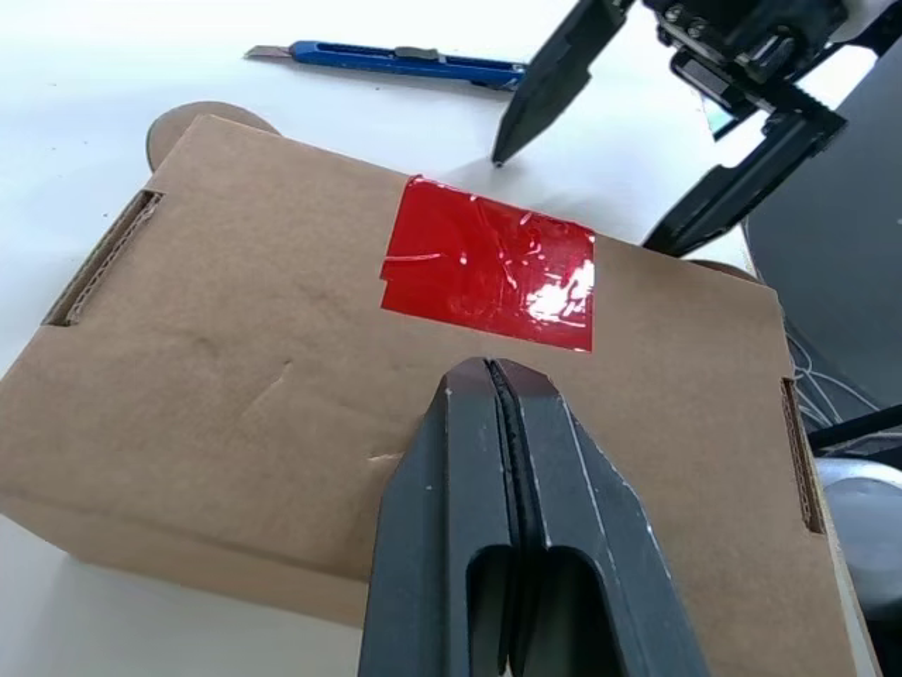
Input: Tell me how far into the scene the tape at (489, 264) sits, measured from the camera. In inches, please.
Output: Approx. 5.1 inches
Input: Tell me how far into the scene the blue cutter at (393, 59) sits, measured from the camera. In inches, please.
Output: Approx. 10.0 inches
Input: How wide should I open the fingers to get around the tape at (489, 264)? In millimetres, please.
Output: Approx. 50 millimetres
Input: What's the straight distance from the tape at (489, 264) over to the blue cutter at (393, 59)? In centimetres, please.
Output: Approx. 17.1 centimetres
